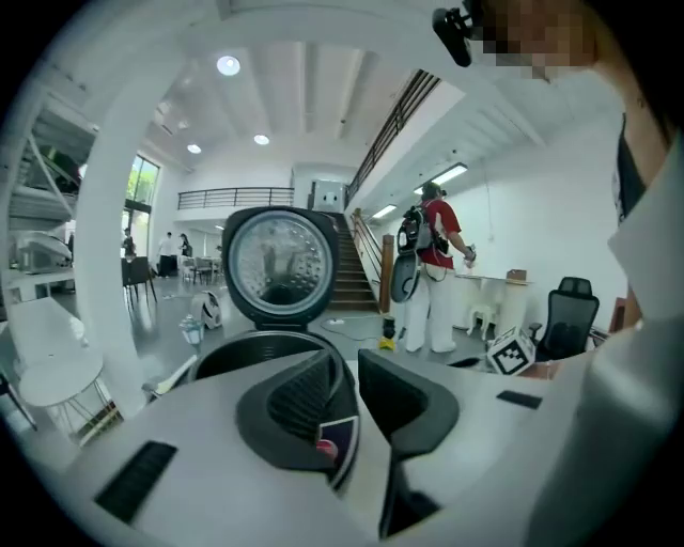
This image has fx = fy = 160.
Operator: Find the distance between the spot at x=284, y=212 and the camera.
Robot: around 32 centimetres
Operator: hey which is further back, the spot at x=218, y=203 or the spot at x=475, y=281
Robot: the spot at x=218, y=203
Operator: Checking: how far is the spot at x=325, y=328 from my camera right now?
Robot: around 188 centimetres
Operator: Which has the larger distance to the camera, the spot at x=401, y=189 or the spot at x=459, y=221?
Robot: the spot at x=401, y=189
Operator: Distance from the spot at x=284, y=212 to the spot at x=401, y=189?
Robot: around 369 centimetres
